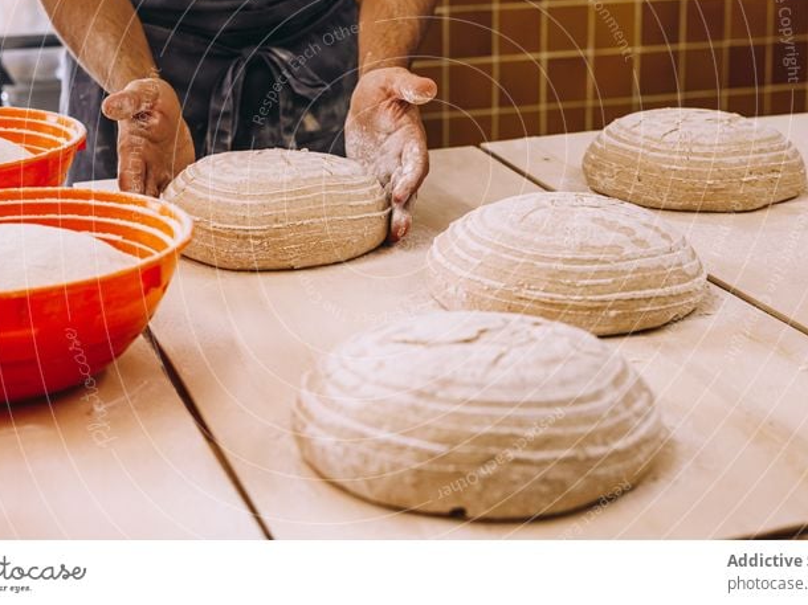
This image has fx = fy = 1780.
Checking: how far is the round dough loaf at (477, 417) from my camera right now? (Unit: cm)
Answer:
From where the picture was taken, the round dough loaf at (477, 417) is about 116.3 cm away.
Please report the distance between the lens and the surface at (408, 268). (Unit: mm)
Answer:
Looking through the camera, the surface at (408, 268) is about 1522 mm away.
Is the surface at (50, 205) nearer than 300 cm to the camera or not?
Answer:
Yep
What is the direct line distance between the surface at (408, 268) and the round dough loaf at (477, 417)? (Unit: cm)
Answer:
The distance separating the surface at (408, 268) and the round dough loaf at (477, 417) is roughly 37.3 cm.
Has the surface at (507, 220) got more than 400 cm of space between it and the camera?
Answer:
Nope
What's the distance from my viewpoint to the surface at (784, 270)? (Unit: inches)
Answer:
The surface at (784, 270) appears at a camera distance of 59.1 in.
